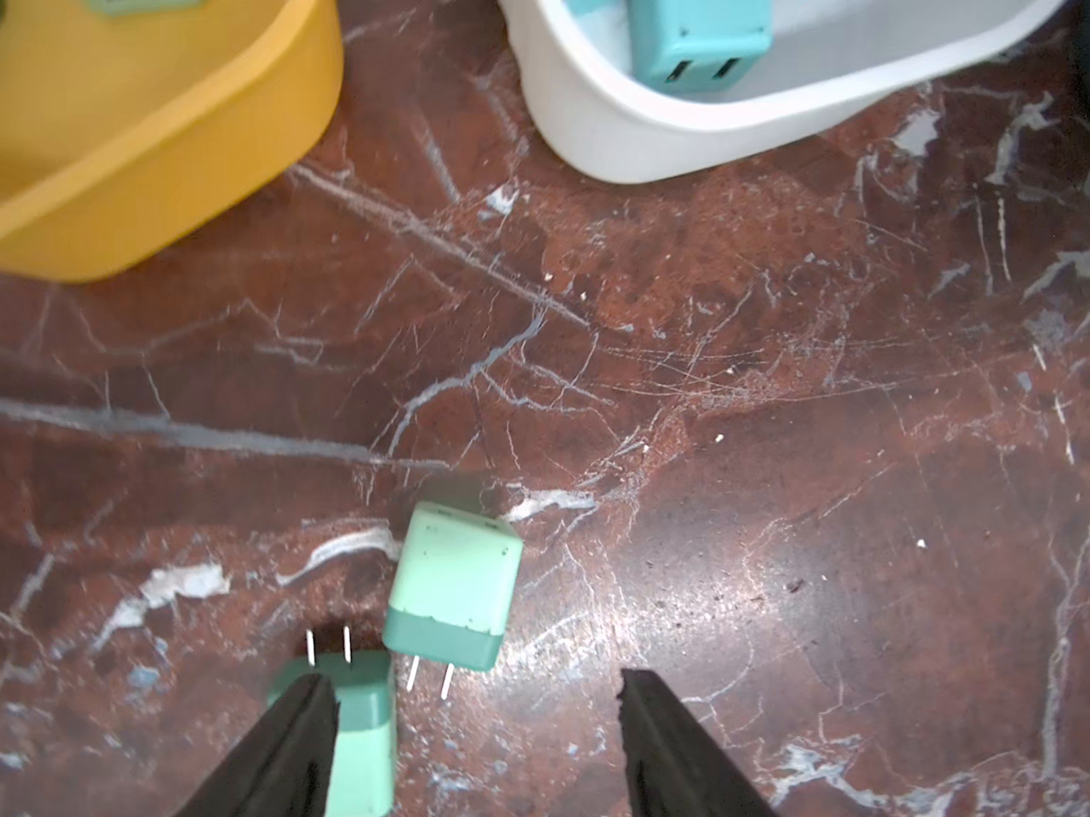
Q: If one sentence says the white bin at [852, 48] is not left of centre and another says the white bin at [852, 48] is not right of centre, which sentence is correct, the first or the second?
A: The first
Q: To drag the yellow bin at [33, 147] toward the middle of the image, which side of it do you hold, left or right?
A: Right
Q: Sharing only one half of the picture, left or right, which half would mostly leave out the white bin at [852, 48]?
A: Left
